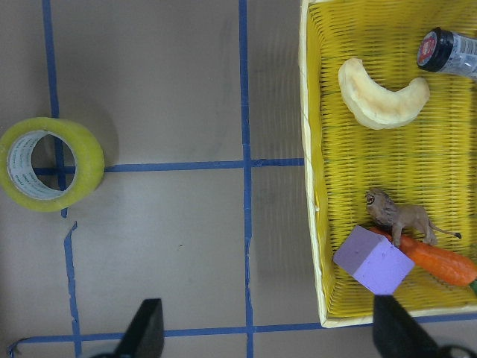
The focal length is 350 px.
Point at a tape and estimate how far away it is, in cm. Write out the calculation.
Pixel: (20, 183)
Endpoints: (52, 118), (52, 210)
Apparent span = 210 - 118 = 92 px
Actual span ~ 10.7 cm
Distance from the camera = focal length * actual span / apparent span = 350 * 10.7 / 92 = 40.7 cm
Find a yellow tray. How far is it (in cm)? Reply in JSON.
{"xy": [422, 160], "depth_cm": 45.8}
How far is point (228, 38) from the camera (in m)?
0.433
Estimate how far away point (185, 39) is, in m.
0.431
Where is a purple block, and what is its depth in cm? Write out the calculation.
Pixel: (367, 255)
Endpoints: (357, 281), (388, 241)
Apparent span = sqrt((388 - 357)**2 + (281 - 241)**2) = 51 px
Actual span ~ 5.8 cm
Distance from the camera = focal length * actual span / apparent span = 350 * 5.8 / 51 = 39.8 cm
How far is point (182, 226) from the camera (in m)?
0.465
